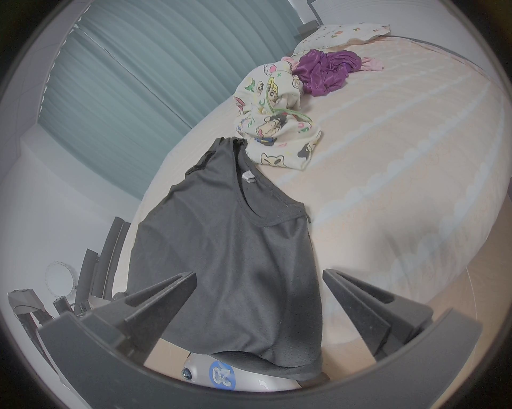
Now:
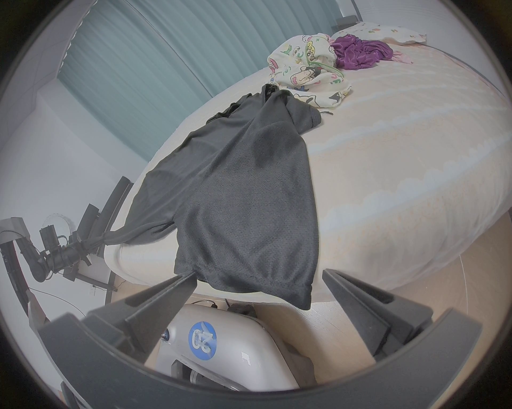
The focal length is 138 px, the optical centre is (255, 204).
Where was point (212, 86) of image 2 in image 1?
[189, 118]
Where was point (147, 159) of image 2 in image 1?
[137, 197]
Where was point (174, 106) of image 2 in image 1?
[155, 142]
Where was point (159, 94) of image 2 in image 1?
[139, 131]
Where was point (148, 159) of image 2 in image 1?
[138, 198]
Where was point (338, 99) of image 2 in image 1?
[307, 155]
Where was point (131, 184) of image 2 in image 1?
[126, 224]
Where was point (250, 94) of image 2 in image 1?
[222, 139]
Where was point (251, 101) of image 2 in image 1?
[223, 151]
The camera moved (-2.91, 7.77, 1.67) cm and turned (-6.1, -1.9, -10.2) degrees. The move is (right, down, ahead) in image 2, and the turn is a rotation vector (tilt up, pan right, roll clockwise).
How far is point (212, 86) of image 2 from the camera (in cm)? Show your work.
In image 1: (189, 118)
Lens distortion: too large to triangulate
Depth ~ 121.3 cm
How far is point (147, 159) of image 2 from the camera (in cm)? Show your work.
In image 1: (137, 197)
Lens distortion: too large to triangulate
Depth ~ 198.0 cm
